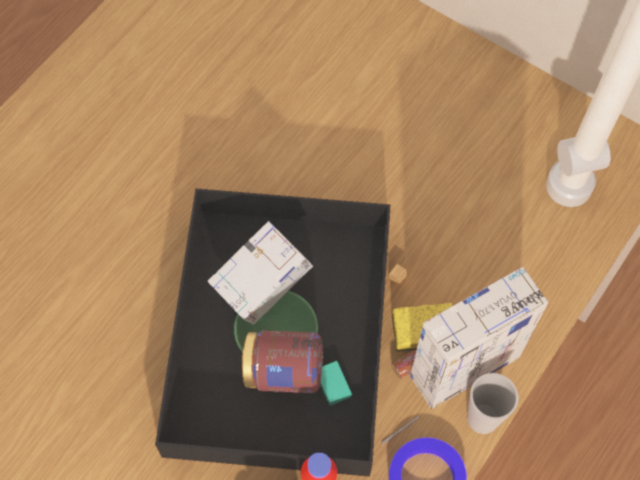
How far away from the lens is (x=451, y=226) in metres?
1.714

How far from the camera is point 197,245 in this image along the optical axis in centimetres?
169.5

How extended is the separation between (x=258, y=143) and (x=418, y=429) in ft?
1.765

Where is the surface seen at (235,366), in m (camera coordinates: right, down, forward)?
(-0.126, 0.188, 1.611)

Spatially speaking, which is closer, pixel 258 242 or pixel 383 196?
pixel 258 242

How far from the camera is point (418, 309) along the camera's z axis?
1621 millimetres

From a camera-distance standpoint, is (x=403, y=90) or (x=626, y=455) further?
(x=626, y=455)

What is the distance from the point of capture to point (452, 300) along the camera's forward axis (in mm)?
1661

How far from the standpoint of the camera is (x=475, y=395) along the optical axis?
1539 millimetres

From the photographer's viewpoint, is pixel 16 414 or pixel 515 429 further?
pixel 515 429

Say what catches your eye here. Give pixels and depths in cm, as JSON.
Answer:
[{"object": "block", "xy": [334, 384], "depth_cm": 158.2}, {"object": "bottle", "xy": [319, 468], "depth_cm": 139.5}]

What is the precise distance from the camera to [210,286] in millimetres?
1665

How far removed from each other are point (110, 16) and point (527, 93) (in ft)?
2.398

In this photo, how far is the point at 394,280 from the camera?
1669mm

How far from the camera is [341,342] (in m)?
1.628

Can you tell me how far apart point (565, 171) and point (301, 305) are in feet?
1.484

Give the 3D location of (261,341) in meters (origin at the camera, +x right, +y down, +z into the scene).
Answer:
(-0.081, 0.141, 1.504)

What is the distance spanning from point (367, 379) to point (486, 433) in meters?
0.190
